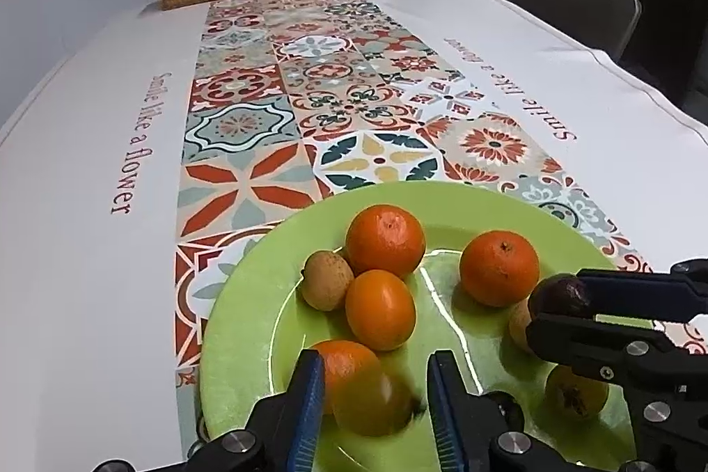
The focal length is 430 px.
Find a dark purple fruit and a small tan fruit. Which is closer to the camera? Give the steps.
Dark purple fruit: at (560, 294), depth ≈ 15.1 cm
Small tan fruit: at (326, 279), depth ≈ 19.9 cm
Comparison: 15.1 < 19.9
Closer: dark purple fruit
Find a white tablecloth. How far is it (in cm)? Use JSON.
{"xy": [32, 303], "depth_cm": 21.3}
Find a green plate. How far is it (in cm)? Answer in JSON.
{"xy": [241, 330], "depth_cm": 18.9}
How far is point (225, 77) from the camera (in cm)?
43.3
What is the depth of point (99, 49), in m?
0.580
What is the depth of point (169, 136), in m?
0.346
